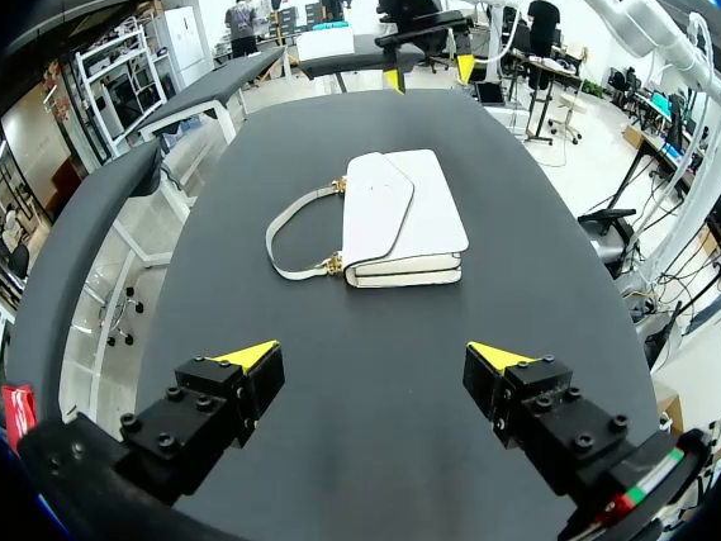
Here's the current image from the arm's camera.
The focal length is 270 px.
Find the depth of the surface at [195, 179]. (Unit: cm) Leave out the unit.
193.9
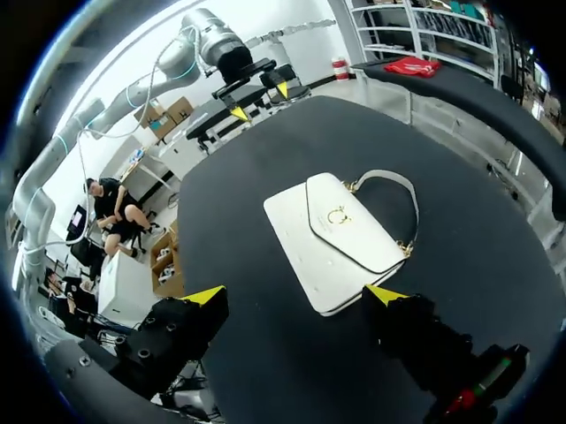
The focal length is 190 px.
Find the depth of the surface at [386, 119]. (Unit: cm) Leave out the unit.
43.5
